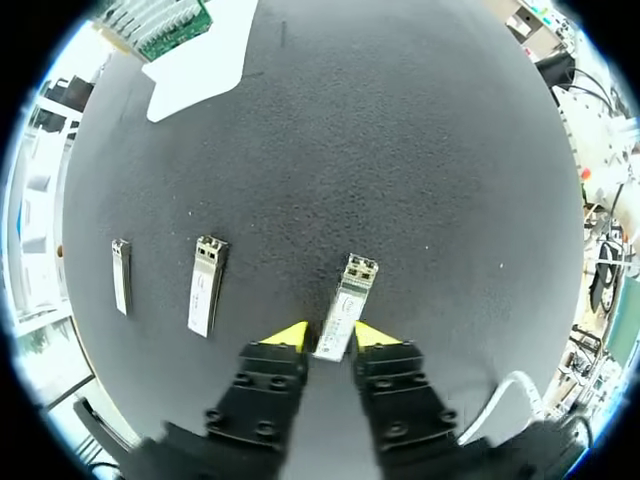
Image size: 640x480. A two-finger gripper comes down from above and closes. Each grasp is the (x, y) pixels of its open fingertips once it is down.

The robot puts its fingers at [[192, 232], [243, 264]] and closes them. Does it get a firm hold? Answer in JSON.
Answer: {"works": true}

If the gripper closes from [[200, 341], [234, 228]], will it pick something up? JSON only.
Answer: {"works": true}

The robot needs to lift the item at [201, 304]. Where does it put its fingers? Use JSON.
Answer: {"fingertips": [[183, 276], [234, 301]]}

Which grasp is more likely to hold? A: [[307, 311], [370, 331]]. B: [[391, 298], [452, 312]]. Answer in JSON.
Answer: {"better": "A", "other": "misses"}

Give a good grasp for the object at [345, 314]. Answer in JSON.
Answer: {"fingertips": [[307, 300], [377, 319]]}

